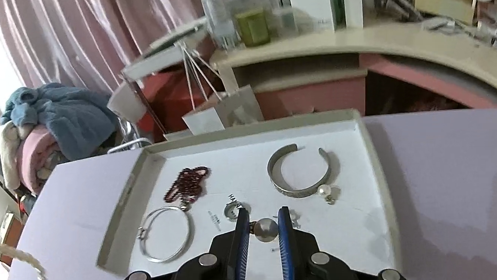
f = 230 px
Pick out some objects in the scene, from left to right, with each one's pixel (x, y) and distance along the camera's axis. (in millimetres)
silver bangle: [143, 230], 236 mm
dark red bead necklace: [187, 187], 263 mm
silver ring: [230, 212], 229 mm
green candle: [252, 30], 517 mm
silver bangle: [310, 190], 217 mm
pearl earring: [324, 190], 209 mm

